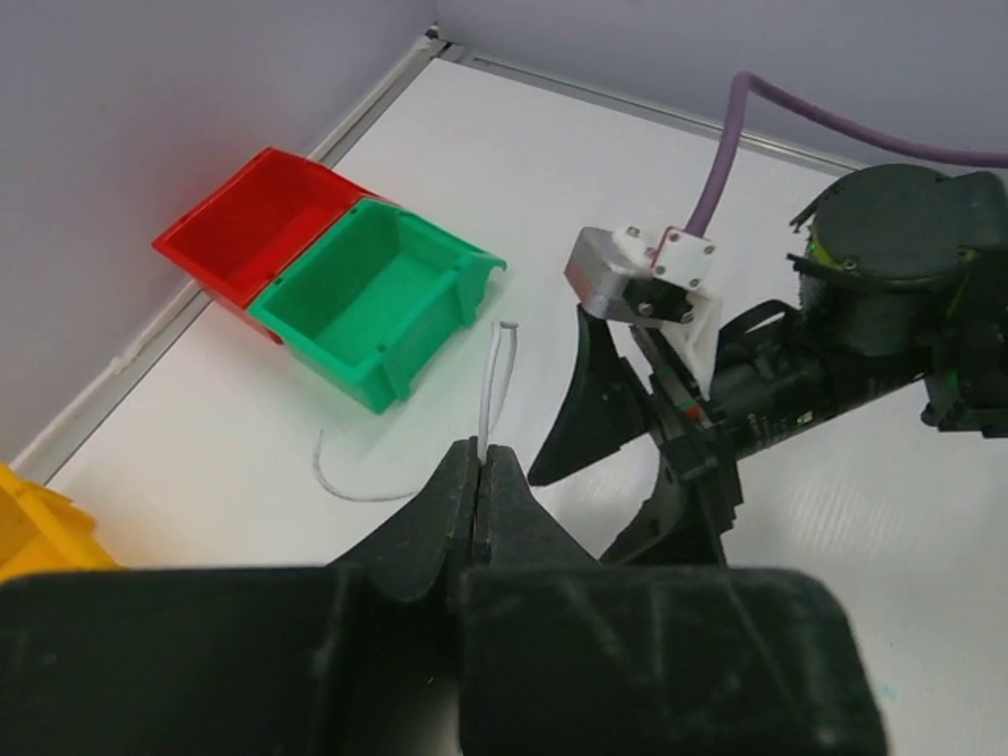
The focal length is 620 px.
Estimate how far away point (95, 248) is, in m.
0.504
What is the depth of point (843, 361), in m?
0.264
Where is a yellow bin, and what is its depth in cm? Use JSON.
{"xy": [43, 518], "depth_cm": 40.4}
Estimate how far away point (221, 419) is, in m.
0.520
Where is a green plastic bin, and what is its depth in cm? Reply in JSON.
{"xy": [386, 284], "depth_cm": 57.5}
